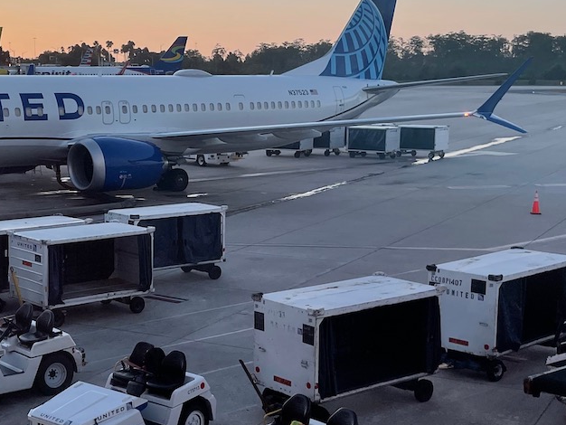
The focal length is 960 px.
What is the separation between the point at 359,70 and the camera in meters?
53.2

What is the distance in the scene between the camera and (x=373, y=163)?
5750cm

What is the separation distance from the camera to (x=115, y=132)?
1560 inches

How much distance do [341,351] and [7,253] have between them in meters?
9.64

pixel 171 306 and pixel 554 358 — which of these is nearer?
pixel 554 358

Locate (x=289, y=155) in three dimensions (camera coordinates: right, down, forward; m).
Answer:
(0.33, -3.60, 61.27)

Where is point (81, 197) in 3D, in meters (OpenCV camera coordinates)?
(-8.44, -0.64, 39.59)

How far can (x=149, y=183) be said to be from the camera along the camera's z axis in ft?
119

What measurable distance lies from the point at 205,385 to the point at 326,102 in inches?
1444

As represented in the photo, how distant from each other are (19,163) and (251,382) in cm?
2346

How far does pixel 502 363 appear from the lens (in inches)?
717

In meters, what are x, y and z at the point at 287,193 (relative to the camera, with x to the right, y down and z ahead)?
(0.12, -0.85, 43.29)

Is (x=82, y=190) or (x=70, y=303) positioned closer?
(x=70, y=303)

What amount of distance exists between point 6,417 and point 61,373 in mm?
1555

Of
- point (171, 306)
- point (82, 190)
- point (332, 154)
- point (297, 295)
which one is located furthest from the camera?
point (332, 154)

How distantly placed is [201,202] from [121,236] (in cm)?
1842

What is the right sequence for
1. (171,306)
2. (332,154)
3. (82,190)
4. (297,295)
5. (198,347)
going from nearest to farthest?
(297,295) < (198,347) < (171,306) < (82,190) < (332,154)

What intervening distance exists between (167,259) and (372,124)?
23.4 meters

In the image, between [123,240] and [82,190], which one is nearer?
[123,240]

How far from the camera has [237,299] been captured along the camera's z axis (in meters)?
23.4

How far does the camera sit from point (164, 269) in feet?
80.9

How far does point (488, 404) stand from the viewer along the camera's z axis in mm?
16702

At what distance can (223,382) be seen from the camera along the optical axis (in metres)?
17.2
